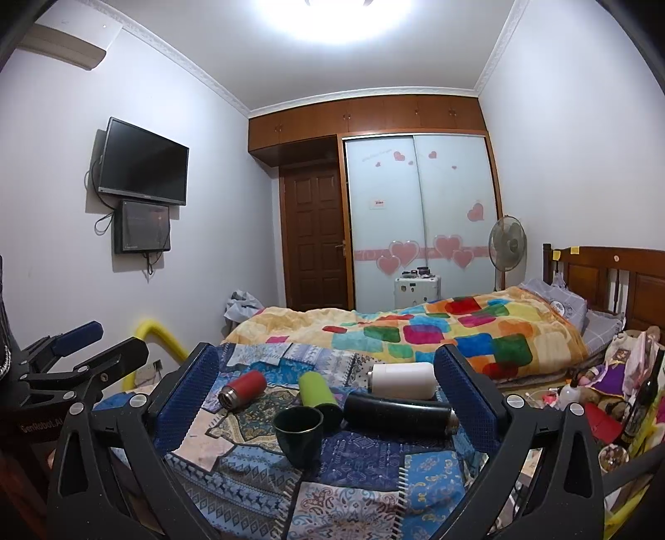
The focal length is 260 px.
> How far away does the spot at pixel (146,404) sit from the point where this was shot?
I'd estimate 6.9 cm.
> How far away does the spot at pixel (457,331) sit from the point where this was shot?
I'd estimate 93.6 cm.
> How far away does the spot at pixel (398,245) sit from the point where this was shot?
I'd estimate 232.5 cm.
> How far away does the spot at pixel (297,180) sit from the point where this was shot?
I'd estimate 311.1 cm.
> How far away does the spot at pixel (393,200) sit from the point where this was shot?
I'd estimate 229.8 cm.
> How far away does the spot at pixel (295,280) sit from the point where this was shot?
I'd estimate 322.5 cm.
